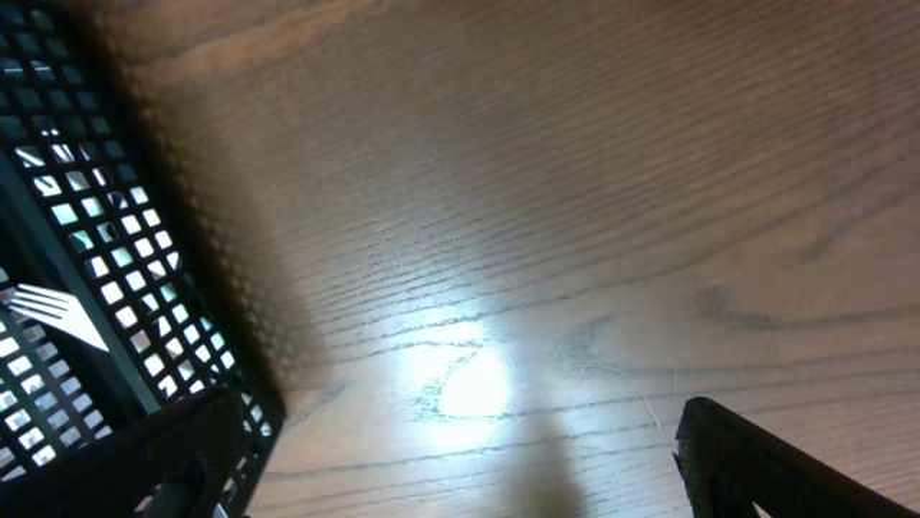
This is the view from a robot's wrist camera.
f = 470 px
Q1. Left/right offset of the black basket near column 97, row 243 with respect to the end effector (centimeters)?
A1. 15.4 cm left, more or less.

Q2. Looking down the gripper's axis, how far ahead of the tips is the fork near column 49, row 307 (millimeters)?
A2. Looks like 152 mm.

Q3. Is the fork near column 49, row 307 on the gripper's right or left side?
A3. Left, that's it.

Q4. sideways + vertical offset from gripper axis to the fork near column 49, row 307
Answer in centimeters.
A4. Shift 23.1 cm left and 6.3 cm down.

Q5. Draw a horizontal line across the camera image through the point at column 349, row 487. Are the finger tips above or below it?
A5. The finger tips appear above the point at column 349, row 487 in the camera image.

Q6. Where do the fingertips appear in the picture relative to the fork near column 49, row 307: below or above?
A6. The fingertips appear below the fork near column 49, row 307 in the picture.

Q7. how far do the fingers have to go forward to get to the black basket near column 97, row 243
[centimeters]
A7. It's 10.9 cm.

